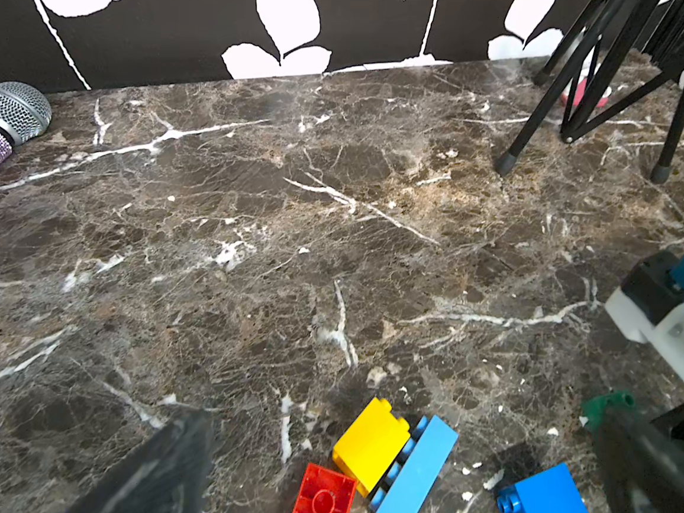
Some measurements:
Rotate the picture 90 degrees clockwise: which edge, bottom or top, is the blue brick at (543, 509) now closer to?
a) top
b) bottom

b

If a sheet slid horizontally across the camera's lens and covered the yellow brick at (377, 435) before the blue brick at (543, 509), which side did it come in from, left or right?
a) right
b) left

b

